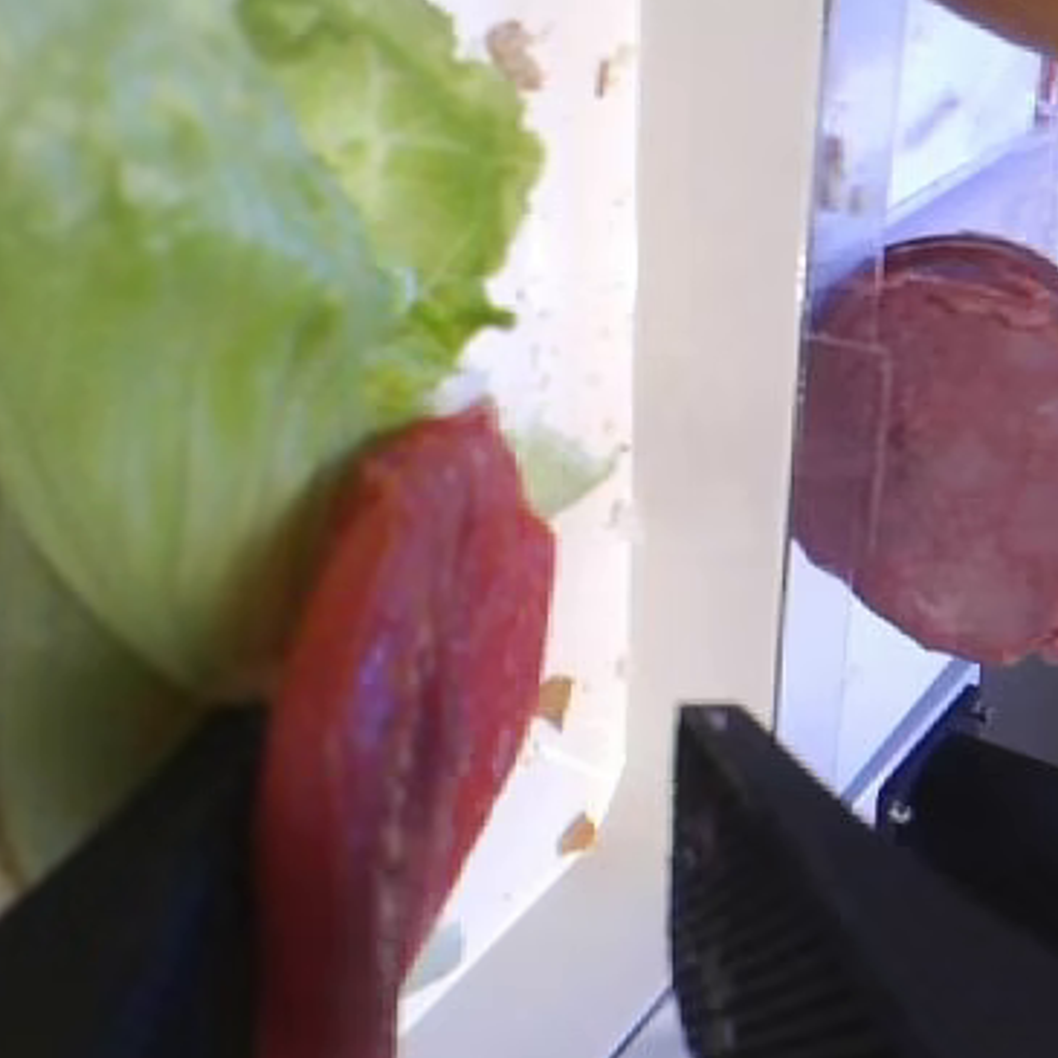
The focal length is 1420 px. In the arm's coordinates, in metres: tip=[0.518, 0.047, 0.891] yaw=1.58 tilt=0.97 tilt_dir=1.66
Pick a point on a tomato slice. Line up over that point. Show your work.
Tomato slice: pixel (407, 691)
Going straight down, the gripper lands at: (85, 666)
Error right in the image: about -0.007 m (measured in the arm's xy plane; from this camera angle, the point appears right of the landing spot)
Error up in the image: about 0.013 m
Image right, in the arm's axes = (cos(yaw), sin(yaw)) = (cos(1.58), sin(1.58)) = (-0.009, 1.000)
Image up, in the arm's axes = (-sin(yaw), cos(yaw)) = (-1.000, -0.009)
Move = error right * image right + error up * image up = -0.007 * (-0.009, 1.000) + 0.013 * (-1.000, -0.009) = (-0.013, -0.007) m
New position = tip + move = (0.518, 0.047) + (-0.013, -0.007) = (0.505, 0.040) m
Distance to move = sqrt((-0.013)^2 + (-0.007)^2) = 0.015 m
Already lined up (within 0.02 m)? 0.015 < 0.02, so yes
